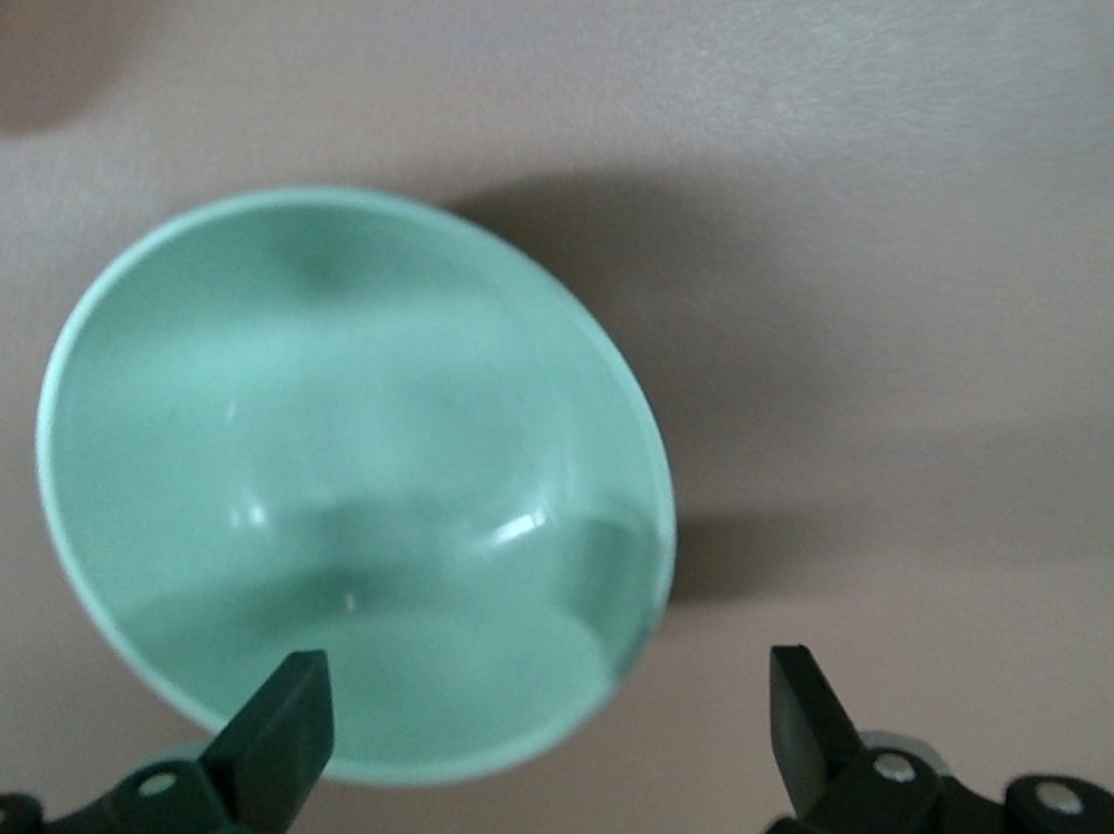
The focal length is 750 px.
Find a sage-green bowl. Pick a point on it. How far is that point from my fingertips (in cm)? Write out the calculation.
Where the fingertips would meet: pixel (553, 657), depth ~ 16.4 cm
Sage-green bowl: pixel (328, 480), depth ~ 20.5 cm
Forward = object depth - fingertip depth = 20.5 - 16.4 = 4.1 cm
Right of the fingertips ~ -6.5 cm
Down from the fingertips ~ -3.4 cm
Distance = sqrt(forward**2 + right**2 + down**2) = sqrt(4.1**2 + (-6.5)**2 + (-3.4)**2) = 8.4 cm
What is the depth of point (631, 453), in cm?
17.8
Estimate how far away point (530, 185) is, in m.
0.182
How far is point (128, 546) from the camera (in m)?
0.184
